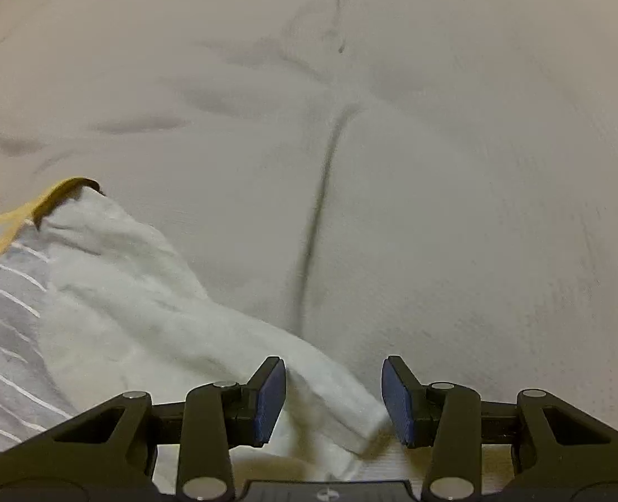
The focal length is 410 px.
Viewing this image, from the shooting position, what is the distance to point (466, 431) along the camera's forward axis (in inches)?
2.74

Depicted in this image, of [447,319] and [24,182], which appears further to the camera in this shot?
[24,182]

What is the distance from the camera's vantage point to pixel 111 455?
0.059 metres

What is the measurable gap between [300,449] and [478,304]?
3.17 inches

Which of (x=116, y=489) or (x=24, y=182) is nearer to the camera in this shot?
(x=116, y=489)

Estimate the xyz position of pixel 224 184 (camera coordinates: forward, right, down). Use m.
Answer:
(0.196, -0.041, -0.032)

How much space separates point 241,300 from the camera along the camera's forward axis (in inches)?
6.55

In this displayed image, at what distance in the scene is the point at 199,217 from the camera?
19.1 centimetres

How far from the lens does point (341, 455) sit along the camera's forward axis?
0.118 meters

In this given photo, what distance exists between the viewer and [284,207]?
0.601ft

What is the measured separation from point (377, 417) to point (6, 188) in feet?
0.936

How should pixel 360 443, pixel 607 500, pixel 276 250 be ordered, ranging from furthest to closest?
pixel 276 250 → pixel 360 443 → pixel 607 500

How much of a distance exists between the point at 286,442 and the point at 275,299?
2.32 inches

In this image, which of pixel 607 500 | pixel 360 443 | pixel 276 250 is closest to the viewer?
pixel 607 500

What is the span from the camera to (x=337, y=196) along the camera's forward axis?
180 mm

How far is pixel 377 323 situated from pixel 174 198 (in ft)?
0.384

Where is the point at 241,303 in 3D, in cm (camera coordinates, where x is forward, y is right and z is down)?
(16.6, -2.7, 2.1)

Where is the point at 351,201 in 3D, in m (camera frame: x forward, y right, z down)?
(0.177, 0.018, -0.021)

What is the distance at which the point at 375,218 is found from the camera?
0.171 metres

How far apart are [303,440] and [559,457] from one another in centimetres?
8.3

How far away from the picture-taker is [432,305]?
14.7 centimetres

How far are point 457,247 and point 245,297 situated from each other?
0.086m

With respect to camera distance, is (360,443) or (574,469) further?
(360,443)
